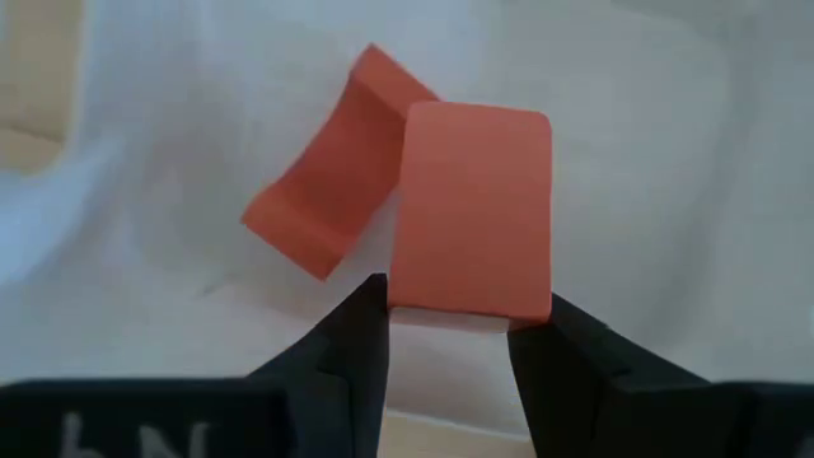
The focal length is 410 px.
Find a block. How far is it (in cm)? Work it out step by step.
Pixel: (309, 214)
Edge pixels: (281, 251), (411, 76)
Apparent size = √((411 - 281)² + (251 - 76)²) = 218 px
True size ≈ 6.6 cm
Distance from the camera = focal length · true size / apparent size = 410 · 6.6 / 218 = 12.4 cm
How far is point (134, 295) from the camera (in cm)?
14.6
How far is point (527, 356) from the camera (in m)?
0.087
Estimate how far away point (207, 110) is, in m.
0.141
